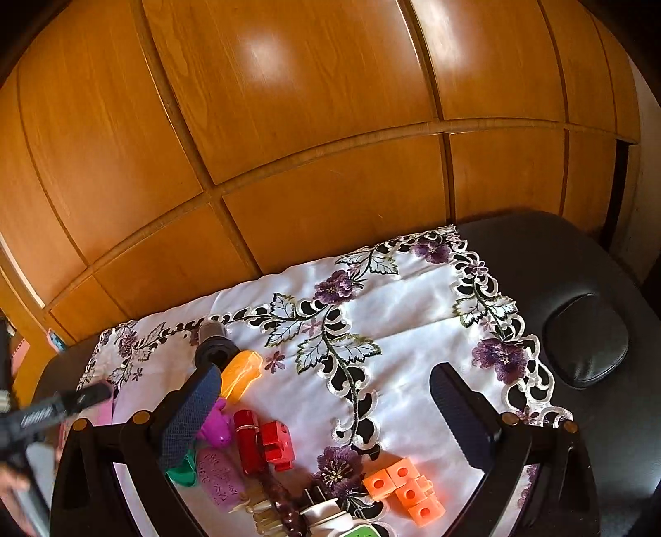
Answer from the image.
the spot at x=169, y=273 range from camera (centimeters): 45
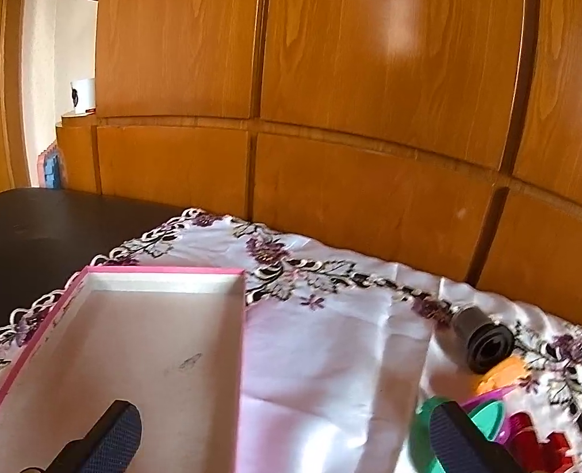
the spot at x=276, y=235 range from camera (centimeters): 53
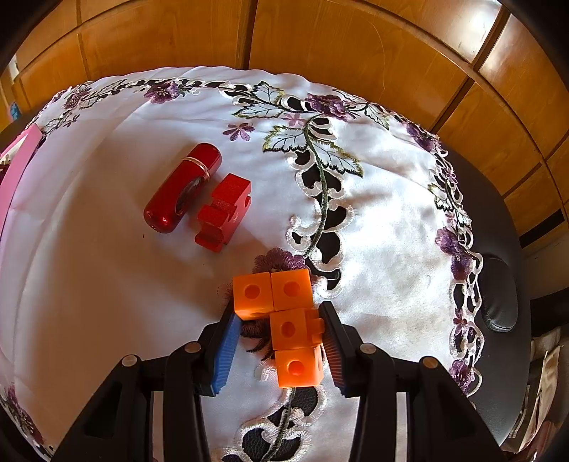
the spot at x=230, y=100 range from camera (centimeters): 20
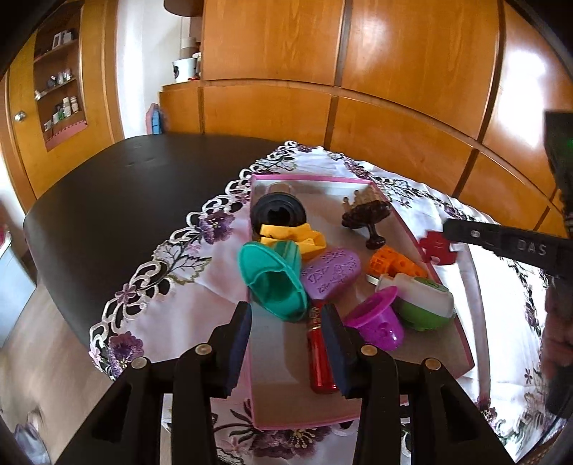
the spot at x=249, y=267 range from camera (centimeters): 16
